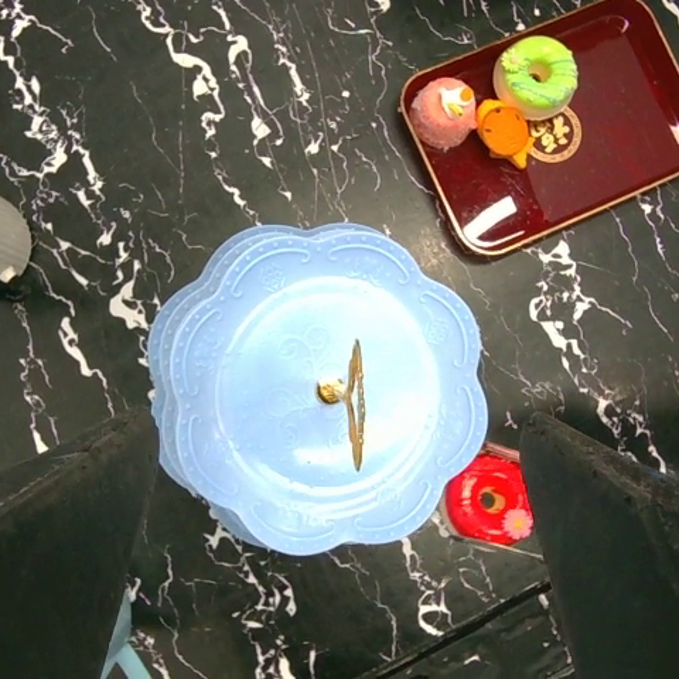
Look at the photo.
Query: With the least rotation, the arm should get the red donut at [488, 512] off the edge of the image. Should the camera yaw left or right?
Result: Left.
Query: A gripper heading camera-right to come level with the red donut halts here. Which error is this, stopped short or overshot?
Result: Stopped short.
